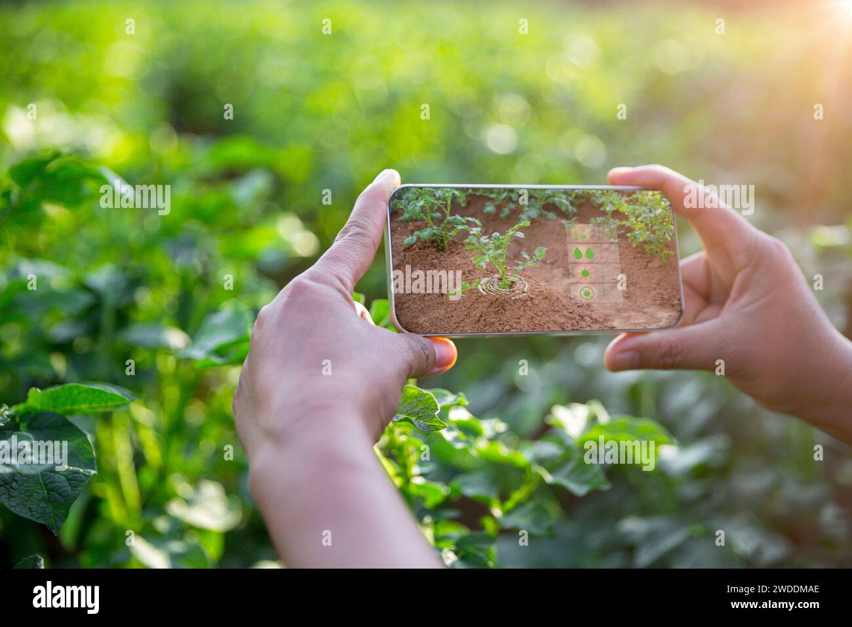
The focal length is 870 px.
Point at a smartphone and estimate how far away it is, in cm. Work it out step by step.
Pixel: (531, 260)
Endpoints: (388, 258), (676, 263)
Size in pixels = √((676 - 388)² + (263 - 258)²) = 288 px
True size ≈ 15.0 cm
Distance from the camera = focal length · true size / size in pixels = 870 · 15.0 / 288 = 45.3 cm
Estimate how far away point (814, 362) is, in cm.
48.5
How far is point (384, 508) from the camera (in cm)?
33.2
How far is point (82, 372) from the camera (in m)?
0.599
